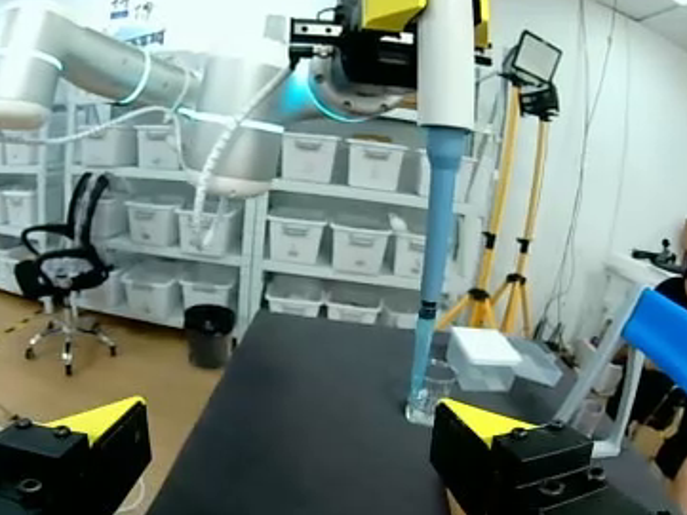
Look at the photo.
Operator: Work out how far the spot at (600, 137) is from the camera's viewpoint. Tell me briefly.
Robot: 2.34 m, roughly.
Operator: How far into the scene is the spot at (469, 12), counting from the camera? Tell me briefly.
Robot: The depth is 0.15 m.
Operator: Farther one, the spot at (263, 267) or the spot at (566, 284)? Tell me briefly.
Robot: Looks like the spot at (566, 284).
Operator: Between the spot at (354, 99) and the spot at (235, 219), what's closest to the camera? Tell me briefly.
Robot: Looks like the spot at (354, 99).
Operator: Camera-to-spot at (400, 403) range? Tell me briefly.
Robot: Estimated at 0.59 m.
Operator: If I drew a straight line from the spot at (400, 403) to the spot at (469, 12), how long would it be? Tell me briefly.
Robot: Close to 0.56 m.
Operator: What's the 3D distance the spot at (566, 284) to the spot at (263, 267)? Tell me briefly.
Robot: Best guess: 2.08 m.
Operator: Could you work out the distance between the spot at (354, 99) and the spot at (235, 219)? Tell me briefly.
Robot: About 1.76 m, straight-line.
